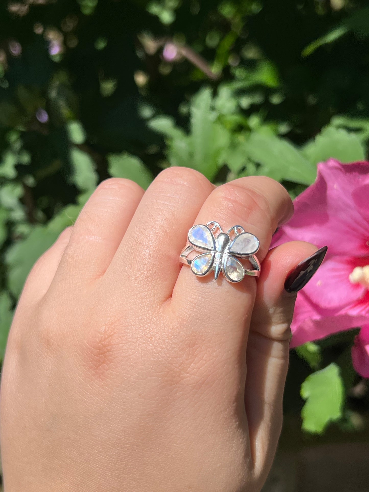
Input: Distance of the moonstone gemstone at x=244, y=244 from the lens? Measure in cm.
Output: About 17.5cm
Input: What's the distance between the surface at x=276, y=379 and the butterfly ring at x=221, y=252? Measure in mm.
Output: About 45mm
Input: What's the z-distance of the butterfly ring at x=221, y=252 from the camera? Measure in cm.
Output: About 17.4cm
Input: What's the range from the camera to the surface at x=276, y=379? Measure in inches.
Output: About 7.6in
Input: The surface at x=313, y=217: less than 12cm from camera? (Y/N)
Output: N
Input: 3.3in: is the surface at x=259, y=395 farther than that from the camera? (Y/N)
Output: Y
